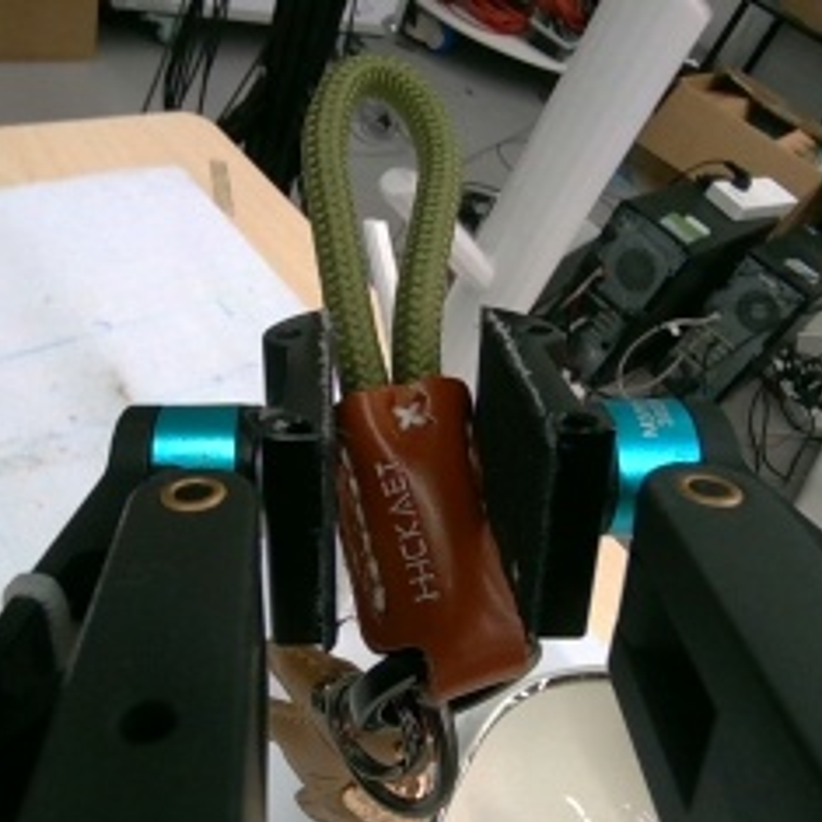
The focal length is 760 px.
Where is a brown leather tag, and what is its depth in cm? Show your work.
Position in the image: (435, 603)
Edge pixels: (385, 389), (457, 695)
Apparent span = √((457 − 385)² + (695 − 389)²) = 314 px
True span ≈ 4.1 cm
Distance = focal length × true span ÷ apparent span = 760 × 4.1 ÷ 314 = 9.9 cm
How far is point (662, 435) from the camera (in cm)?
8.9
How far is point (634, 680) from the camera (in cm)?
7.7
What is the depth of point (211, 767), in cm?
4.6
